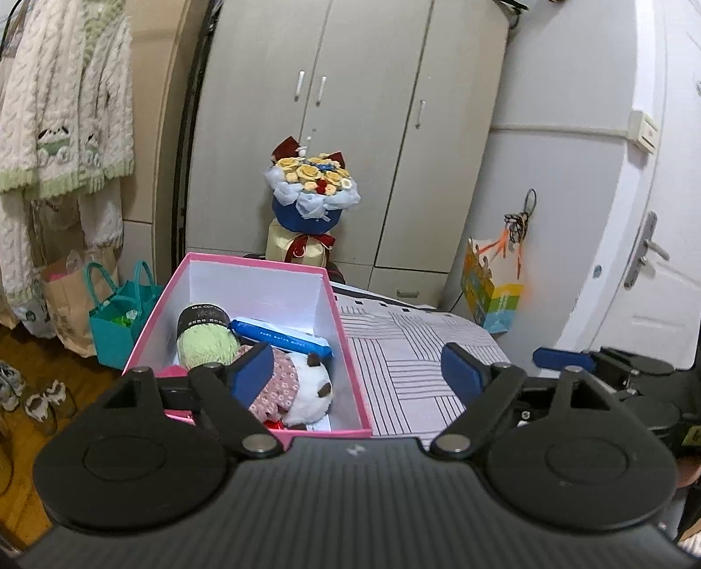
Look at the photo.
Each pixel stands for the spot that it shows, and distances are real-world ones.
What's the distance between the spot at pixel (567,401) and the spot at pixel (562,414)? Answer in a sentence. -> The spot at pixel (567,401) and the spot at pixel (562,414) sit about 0.4 inches from each other.
delta depth the spot at pixel (188,85) vs the spot at pixel (332,35)? Answer in a sentence. -> Relative to the spot at pixel (332,35), the spot at pixel (188,85) is further back by 6.0 inches.
I'd like the distance from the camera to the spot at pixel (567,401). Answer in a sentence. -> In camera coordinates, the spot at pixel (567,401) has a depth of 2.8 inches.
What distance is there between the spot at pixel (471,279) and the spot at pixel (188,85)? Answer in a sentence. -> The real-world distance between the spot at pixel (471,279) and the spot at pixel (188,85) is approximately 50.3 inches.
